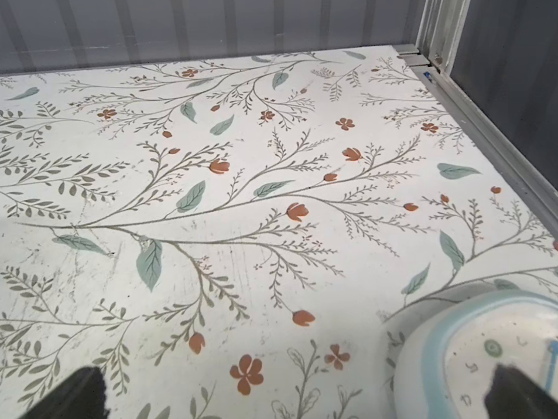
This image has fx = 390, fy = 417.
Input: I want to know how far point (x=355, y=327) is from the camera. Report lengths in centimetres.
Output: 22.0 cm
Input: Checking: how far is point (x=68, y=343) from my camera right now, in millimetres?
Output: 218 mm
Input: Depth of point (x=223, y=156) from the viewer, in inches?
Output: 12.4 in
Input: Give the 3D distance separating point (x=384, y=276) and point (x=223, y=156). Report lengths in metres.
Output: 0.153 m
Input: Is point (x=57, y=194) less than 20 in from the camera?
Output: yes
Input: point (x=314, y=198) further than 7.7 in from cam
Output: yes
